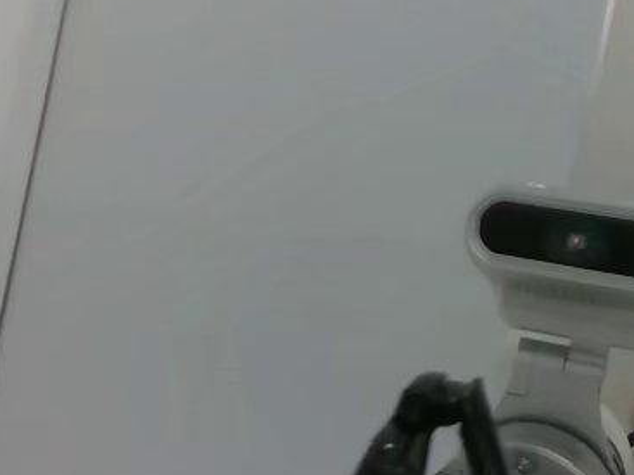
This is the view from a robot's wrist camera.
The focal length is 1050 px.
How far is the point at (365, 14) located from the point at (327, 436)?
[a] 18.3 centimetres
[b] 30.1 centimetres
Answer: [b] 30.1 centimetres
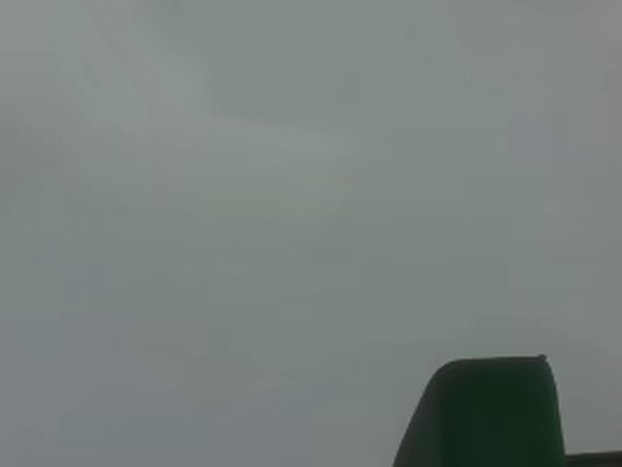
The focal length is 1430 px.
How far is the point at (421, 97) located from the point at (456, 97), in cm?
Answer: 0.8 centimetres
